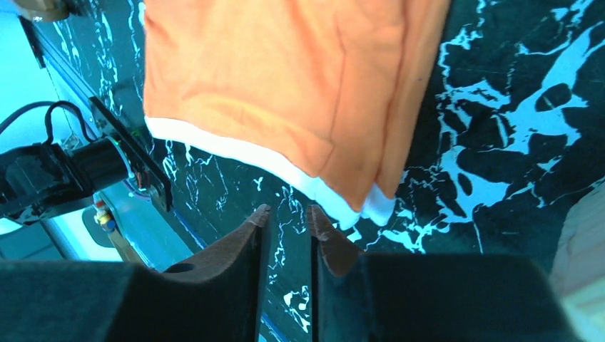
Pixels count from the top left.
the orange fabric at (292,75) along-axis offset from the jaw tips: 0.047 meters.
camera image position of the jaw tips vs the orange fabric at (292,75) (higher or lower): Lower.
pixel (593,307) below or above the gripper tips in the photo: Below.
